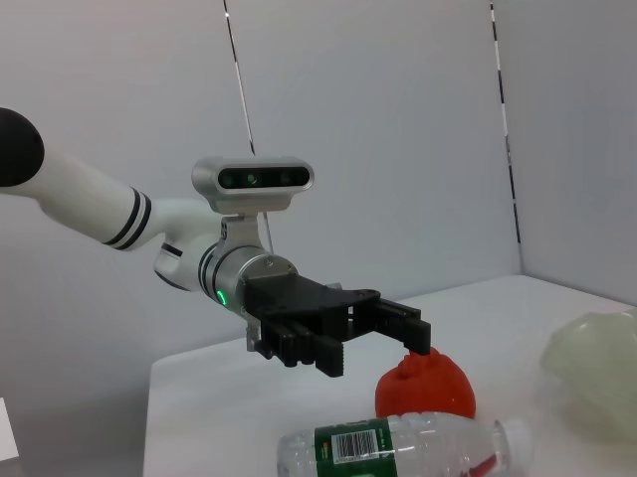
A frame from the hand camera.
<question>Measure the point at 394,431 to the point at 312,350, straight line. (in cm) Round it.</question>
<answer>10 cm.</answer>
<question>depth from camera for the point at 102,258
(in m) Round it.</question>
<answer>0.84 m.</answer>
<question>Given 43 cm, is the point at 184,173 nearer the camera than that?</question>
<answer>Nope.</answer>
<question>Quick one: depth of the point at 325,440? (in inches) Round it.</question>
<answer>17 in.</answer>
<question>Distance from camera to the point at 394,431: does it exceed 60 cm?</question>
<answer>Nope.</answer>
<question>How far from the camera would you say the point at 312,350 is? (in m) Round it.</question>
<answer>0.37 m.</answer>
